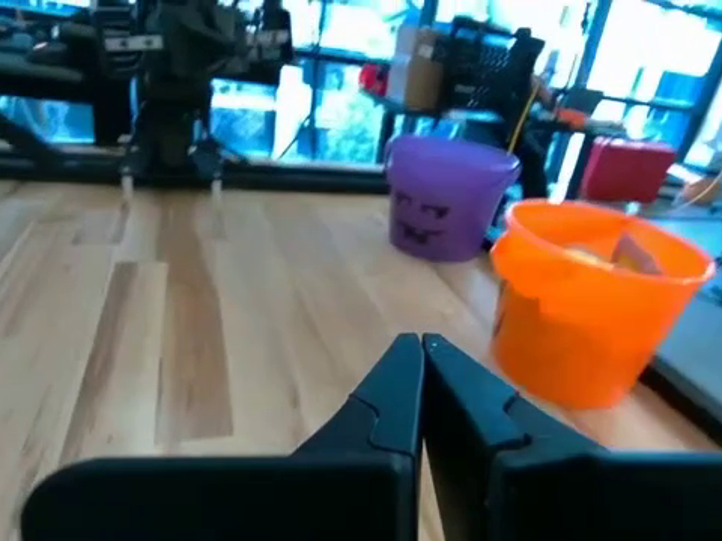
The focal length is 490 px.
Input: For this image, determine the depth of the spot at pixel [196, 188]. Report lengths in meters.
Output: 0.665 meters, roughly.
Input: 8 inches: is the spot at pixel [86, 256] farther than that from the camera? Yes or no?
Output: yes
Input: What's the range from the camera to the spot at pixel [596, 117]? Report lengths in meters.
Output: Estimated at 2.915 meters.
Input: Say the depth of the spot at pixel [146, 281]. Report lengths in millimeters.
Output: 428 millimeters from the camera.
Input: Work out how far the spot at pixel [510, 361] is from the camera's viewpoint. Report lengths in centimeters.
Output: It's 36.7 centimeters away.
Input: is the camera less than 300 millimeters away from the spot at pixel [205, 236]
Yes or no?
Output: no
